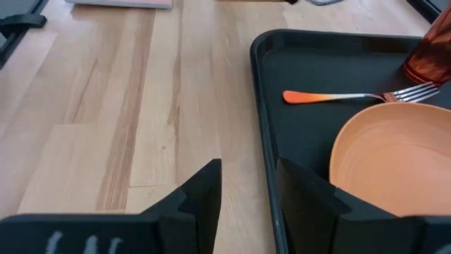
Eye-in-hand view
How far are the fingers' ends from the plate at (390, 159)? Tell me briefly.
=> Estimated at 9.1 in.
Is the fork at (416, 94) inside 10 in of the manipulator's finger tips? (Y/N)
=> N.
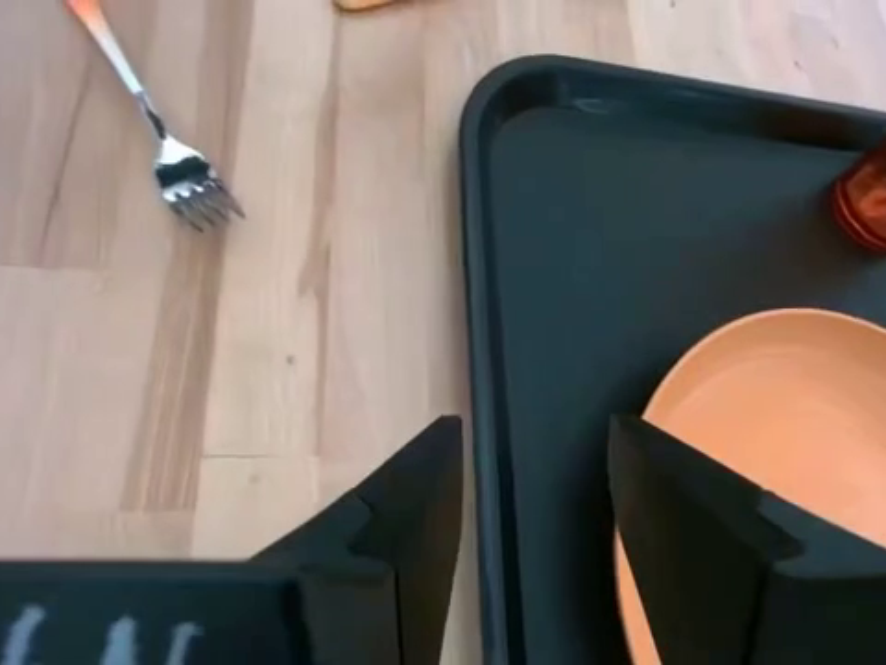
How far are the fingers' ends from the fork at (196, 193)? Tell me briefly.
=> Estimated at 9.2 in.
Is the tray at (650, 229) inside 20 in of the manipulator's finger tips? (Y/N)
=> Y.
